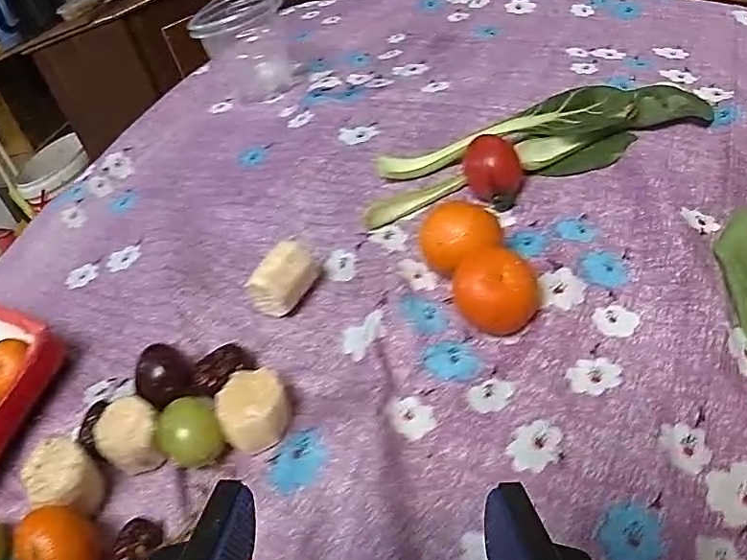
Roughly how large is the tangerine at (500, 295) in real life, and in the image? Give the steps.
Physical size ≈ 3.5 cm
Endpoints: (464, 258), (527, 322)
Size in pixels = √((527 − 464)² + (322 − 258)²) = 90 px
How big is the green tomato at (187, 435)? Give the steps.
Physical size ≈ 2.7 cm
Endpoints: (176, 400), (198, 466)
Size in pixels = √((198 − 176)² + (466 − 400)²) = 70 px
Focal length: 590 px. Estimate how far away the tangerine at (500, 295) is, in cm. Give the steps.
Depth = focal length × physical size ÷ size in pixels = 590 × 3.5 ÷ 90 = 22.9 cm
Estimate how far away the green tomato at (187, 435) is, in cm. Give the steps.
Depth = focal length × physical size ÷ size in pixels = 590 × 2.7 ÷ 70 = 22.8 cm
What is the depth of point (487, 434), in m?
0.205
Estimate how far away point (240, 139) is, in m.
0.415
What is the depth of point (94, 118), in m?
1.492
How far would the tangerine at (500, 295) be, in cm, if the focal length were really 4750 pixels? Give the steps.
Depth = focal length × physical size ÷ size in pixels = 4750 × 3.5 ÷ 90 = 184.7 cm
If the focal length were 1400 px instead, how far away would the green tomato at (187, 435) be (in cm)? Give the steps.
Depth = focal length × physical size ÷ size in pixels = 1400 × 2.7 ÷ 70 = 54.0 cm
